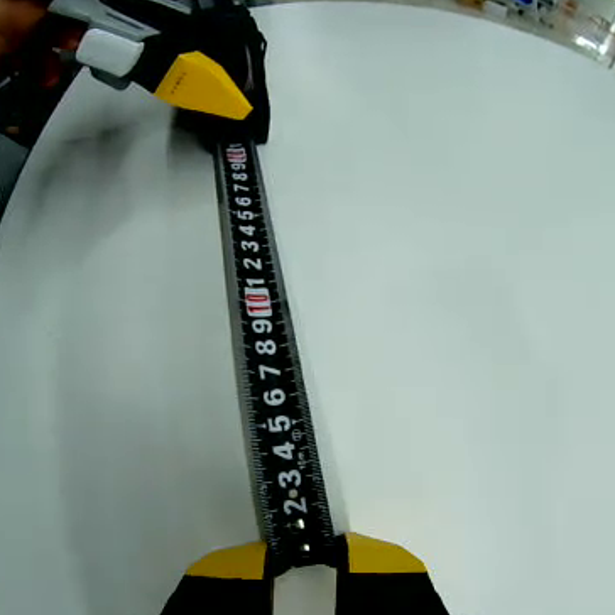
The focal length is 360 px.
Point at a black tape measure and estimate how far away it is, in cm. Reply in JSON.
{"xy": [286, 467], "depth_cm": 11.4}
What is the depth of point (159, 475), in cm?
13.4
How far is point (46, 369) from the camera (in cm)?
14.7
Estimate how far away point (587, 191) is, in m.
0.19
